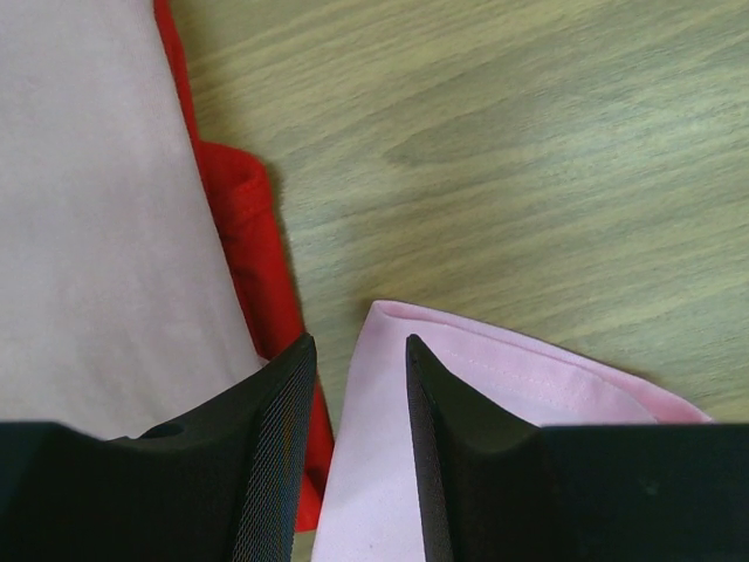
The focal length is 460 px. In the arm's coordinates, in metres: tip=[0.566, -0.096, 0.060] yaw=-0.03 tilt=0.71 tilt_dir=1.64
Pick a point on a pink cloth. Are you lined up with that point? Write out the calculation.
Pink cloth: at (547, 385)
Going straight down, the gripper lands at: (370, 317)
Offset right in the image ≈ 0.072 m
Offset up in the image ≈ -0.028 m
Image right, in the arm's axes = (cos(yaw), sin(yaw)) = (cos(-0.03), sin(-0.03)) = (1.000, -0.030)
Image up, in the arm's axes = (-sin(yaw), cos(yaw)) = (0.030, 1.000)
Move = offset right × image right + offset up × image up = 0.072 × (1.000, -0.030) + (-0.028) × (0.030, 1.000) = (0.071, -0.030) m
Goal = tip + move = (0.566, -0.096) + (0.071, -0.030) = (0.637, -0.126) m
Length of the move = √(0.071² + (-0.030)²) = 0.077 m
Lined up (within 0.02 m)? 0.077 ≥ 0.02, so no
